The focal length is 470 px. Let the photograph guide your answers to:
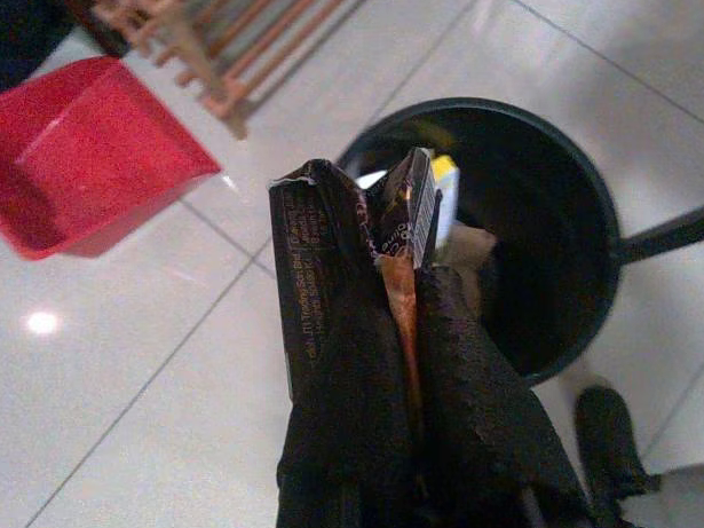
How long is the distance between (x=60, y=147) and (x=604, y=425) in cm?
86.7

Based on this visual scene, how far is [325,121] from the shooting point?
26.79 inches

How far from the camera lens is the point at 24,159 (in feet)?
2.281

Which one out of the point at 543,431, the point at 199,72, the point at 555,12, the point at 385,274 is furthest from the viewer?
the point at 555,12

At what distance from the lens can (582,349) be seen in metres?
0.348

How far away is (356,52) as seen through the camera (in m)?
0.701

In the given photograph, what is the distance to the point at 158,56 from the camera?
2.166 feet

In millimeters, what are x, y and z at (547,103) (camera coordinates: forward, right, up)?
(678, 291, 239)

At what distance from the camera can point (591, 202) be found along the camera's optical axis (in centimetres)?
39.0

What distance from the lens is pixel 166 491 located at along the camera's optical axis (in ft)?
1.963

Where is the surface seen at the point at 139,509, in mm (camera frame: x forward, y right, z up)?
(597, -273, -315)

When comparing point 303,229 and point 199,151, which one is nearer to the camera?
point 303,229

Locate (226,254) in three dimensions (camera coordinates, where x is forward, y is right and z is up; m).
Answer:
(0.656, -0.178, 0.013)

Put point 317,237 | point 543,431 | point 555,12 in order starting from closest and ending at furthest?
point 543,431
point 317,237
point 555,12

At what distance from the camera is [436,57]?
0.698 meters

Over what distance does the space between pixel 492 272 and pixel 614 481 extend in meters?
0.295

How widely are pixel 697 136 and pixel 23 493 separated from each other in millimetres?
1049

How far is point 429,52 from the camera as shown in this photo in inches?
27.54

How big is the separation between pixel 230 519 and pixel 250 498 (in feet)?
0.113

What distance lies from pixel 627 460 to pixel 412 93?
57.4cm

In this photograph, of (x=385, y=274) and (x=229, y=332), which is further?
(x=229, y=332)

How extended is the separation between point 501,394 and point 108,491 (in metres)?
0.693
